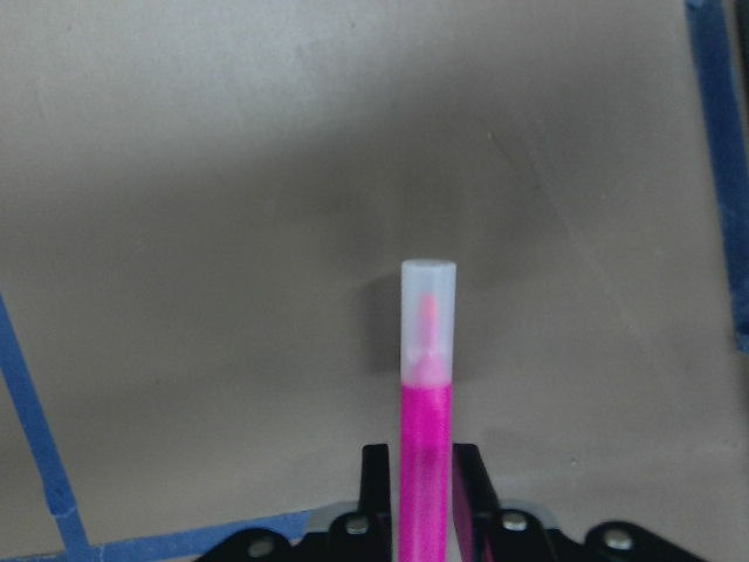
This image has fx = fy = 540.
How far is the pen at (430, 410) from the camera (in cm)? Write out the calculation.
True size ≈ 1.5 cm
Edges: (401, 410), (451, 411)
Size in pixels = √((451 - 401)² + (411 - 410)²) = 50 px
Depth = focal length · true size / size in pixels = 540 · 1.5 / 50 = 16.2 cm
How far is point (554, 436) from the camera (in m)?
0.171
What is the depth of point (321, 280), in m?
0.171
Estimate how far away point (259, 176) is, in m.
0.167
